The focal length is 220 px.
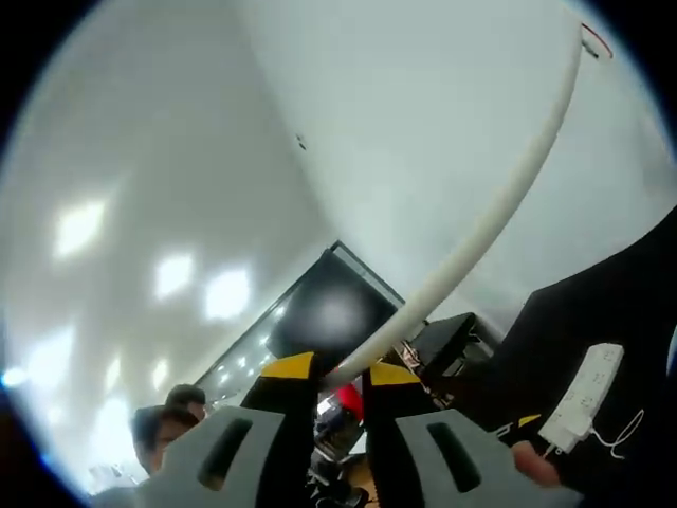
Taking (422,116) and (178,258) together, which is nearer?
(422,116)

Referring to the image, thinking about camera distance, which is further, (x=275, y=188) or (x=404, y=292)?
(x=404, y=292)

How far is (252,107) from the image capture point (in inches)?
47.13

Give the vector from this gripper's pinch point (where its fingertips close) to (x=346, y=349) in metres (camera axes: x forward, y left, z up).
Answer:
(0.680, -0.016, -0.303)

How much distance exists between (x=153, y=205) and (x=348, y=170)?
4.484ft

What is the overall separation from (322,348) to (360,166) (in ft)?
3.117

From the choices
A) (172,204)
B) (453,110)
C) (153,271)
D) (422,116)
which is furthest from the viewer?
(153,271)

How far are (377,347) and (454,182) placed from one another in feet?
2.602

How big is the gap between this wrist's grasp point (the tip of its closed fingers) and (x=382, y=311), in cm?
62.1

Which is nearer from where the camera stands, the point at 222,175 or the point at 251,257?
the point at 222,175

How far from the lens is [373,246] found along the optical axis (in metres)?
2.108

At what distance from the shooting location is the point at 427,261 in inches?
55.73

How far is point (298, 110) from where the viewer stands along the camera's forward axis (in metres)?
1.143

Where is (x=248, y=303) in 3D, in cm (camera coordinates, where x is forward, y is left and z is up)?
(265.9, 116.6, -59.8)

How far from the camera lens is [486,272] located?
0.909m

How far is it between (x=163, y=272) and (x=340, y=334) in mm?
1674

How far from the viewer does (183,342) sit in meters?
2.175

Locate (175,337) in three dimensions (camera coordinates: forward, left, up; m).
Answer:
(2.015, 1.955, -0.961)

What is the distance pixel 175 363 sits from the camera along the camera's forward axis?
7.410 ft

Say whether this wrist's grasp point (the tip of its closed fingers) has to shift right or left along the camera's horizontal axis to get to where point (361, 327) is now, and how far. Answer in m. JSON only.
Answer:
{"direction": "right", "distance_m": 0.066}

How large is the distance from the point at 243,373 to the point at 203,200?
2.639 metres

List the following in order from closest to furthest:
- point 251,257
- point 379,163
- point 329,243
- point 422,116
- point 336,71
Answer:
point 422,116 → point 336,71 → point 379,163 → point 251,257 → point 329,243

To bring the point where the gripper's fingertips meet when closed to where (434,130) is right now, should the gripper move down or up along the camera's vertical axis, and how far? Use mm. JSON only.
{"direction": "up", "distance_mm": 457}

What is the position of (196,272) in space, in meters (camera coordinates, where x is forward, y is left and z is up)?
(1.789, 1.338, -0.151)

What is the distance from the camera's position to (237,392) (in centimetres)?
277.9

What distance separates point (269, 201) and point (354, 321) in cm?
153.3

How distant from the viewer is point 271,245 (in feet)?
7.635
